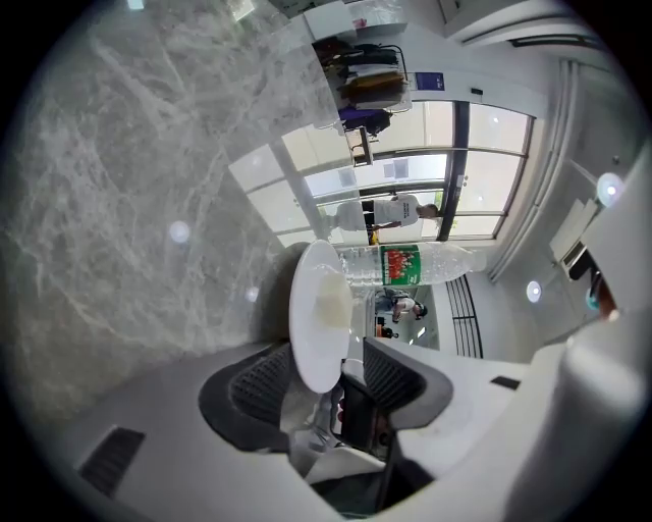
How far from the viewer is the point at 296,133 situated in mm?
144

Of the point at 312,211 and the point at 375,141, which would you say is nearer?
the point at 312,211

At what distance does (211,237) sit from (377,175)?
12.049ft

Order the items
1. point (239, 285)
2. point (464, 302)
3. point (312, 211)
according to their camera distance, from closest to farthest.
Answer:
point (239, 285) → point (312, 211) → point (464, 302)

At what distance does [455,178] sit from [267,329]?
162.06 inches

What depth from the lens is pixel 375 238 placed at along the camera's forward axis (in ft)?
14.309

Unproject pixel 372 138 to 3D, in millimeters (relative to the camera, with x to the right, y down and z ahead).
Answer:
(753, -2122, 2180)

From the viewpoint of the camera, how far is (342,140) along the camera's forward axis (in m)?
0.368

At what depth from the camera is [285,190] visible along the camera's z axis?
0.418ft

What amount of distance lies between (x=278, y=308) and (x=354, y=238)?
321 millimetres

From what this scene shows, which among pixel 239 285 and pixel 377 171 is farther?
pixel 377 171

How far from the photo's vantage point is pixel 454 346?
10.104ft

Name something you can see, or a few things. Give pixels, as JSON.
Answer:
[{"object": "plate", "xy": [318, 335]}]

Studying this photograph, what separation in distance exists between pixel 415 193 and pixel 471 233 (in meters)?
2.324

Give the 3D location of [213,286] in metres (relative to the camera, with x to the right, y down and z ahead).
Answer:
(-0.058, 0.013, 0.067)

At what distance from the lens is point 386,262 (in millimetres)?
213

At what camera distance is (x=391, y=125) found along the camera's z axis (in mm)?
2177

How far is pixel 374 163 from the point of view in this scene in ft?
9.291
